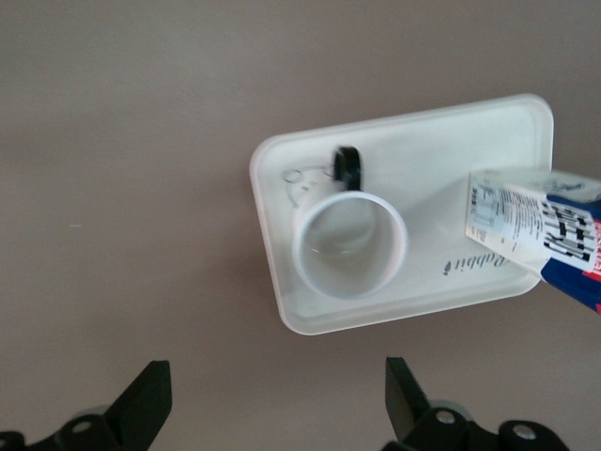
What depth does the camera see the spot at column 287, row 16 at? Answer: 324 mm
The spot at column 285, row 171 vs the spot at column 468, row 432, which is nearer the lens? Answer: the spot at column 468, row 432
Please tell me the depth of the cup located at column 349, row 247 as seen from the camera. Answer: 394 mm
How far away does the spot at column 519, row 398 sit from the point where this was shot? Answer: 480 mm
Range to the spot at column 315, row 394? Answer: 446 mm
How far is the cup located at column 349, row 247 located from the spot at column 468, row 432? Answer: 297 mm
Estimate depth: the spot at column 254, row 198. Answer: 366 mm
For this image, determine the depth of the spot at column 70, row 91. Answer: 326 mm
